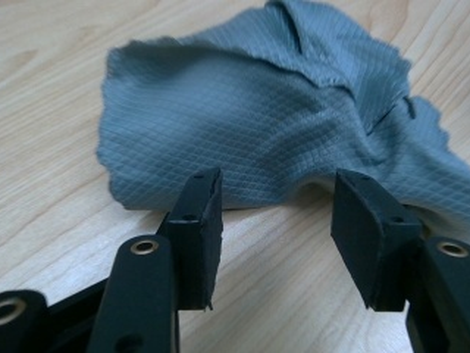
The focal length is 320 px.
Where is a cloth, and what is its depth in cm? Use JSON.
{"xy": [266, 116], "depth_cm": 12.4}
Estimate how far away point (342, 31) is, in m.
0.133
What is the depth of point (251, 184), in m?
0.123
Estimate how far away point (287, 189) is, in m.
0.136
